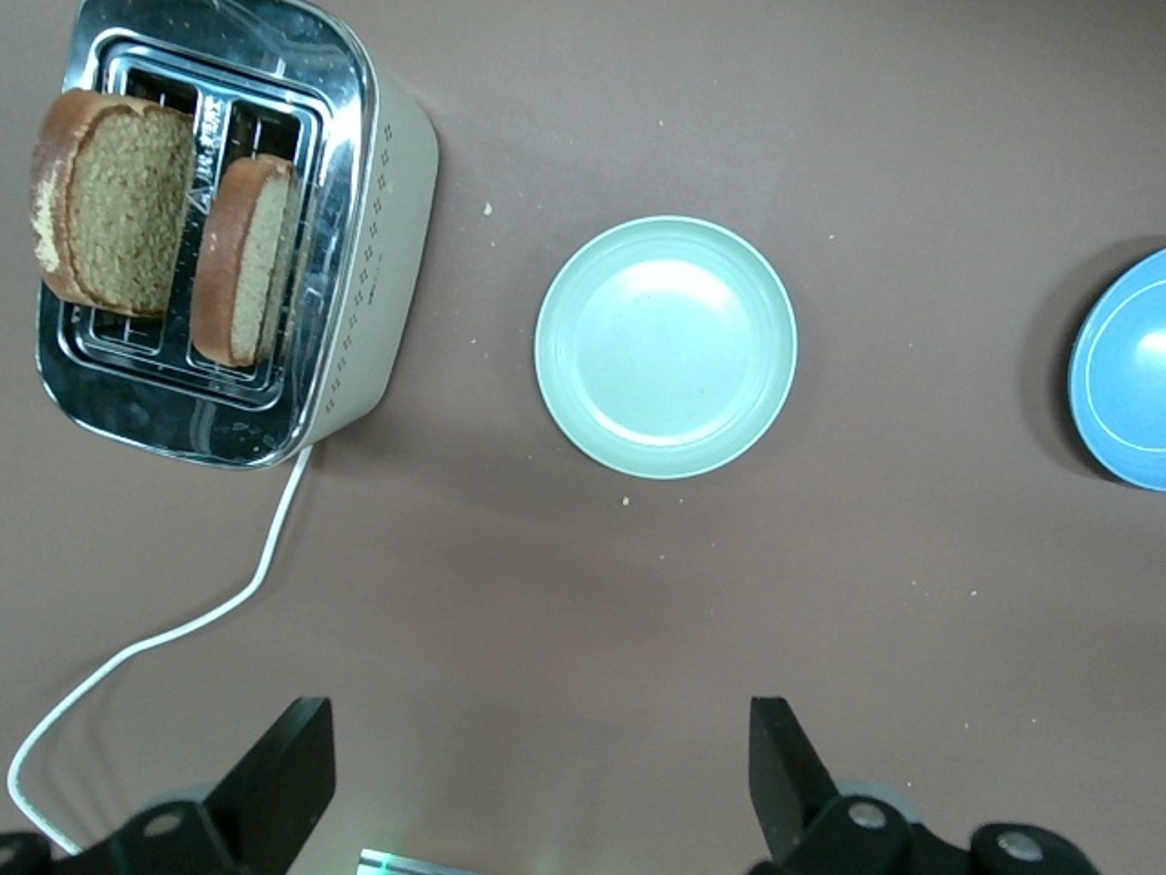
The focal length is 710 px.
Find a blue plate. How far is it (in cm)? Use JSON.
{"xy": [665, 338], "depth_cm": 55.1}
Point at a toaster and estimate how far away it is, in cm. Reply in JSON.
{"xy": [274, 77], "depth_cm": 34.6}
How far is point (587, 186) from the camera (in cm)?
53.3
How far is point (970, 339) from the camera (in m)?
0.563
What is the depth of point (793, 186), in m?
0.536
